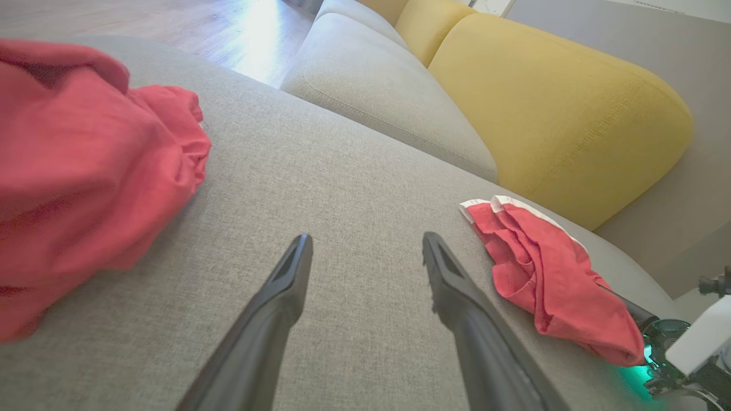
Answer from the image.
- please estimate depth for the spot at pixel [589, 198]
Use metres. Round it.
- Maybe 0.69 m.
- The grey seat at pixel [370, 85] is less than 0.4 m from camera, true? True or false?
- false
